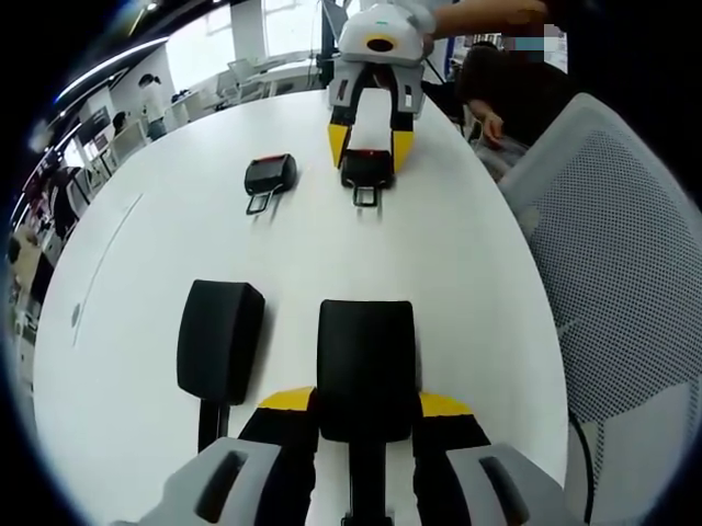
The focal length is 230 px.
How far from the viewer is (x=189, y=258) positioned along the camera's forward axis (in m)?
0.17

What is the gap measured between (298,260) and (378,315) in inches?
3.40

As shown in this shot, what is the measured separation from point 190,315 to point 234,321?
3.4 centimetres

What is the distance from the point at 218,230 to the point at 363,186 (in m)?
0.14

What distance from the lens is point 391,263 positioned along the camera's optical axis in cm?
17.0

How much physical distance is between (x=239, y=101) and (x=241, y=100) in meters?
0.02

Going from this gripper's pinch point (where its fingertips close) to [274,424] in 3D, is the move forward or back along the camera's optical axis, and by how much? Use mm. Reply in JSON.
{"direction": "back", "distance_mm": 46}

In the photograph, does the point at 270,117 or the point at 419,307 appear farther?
the point at 270,117

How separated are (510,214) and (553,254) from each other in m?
0.07

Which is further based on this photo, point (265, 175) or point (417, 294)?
point (265, 175)

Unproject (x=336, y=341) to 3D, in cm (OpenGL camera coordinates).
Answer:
(-1.1, -3.0, -10.6)

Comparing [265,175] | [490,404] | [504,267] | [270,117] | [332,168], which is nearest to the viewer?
[490,404]

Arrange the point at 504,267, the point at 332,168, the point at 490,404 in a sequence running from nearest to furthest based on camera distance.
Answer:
1. the point at 490,404
2. the point at 504,267
3. the point at 332,168

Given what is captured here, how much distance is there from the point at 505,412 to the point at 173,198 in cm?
40.6

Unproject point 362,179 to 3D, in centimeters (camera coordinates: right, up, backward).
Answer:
(0.3, 9.3, -20.8)

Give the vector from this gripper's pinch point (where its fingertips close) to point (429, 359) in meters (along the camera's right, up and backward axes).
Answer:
(0.041, 0.006, -0.020)

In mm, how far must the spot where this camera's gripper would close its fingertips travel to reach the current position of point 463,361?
67

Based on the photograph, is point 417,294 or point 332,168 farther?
point 332,168

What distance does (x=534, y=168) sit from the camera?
0.19 meters

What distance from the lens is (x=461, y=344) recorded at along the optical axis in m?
0.14

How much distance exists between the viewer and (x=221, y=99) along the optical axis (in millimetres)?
2036

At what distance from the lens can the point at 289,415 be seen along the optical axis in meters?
0.08

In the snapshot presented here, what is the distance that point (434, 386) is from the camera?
12.7cm

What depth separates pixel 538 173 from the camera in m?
0.19

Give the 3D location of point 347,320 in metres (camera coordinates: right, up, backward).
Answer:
(-0.006, -0.021, -0.110)

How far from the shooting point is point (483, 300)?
156mm

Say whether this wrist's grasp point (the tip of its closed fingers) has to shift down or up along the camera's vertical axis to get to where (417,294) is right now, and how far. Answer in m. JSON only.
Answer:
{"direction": "up", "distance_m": 0.046}
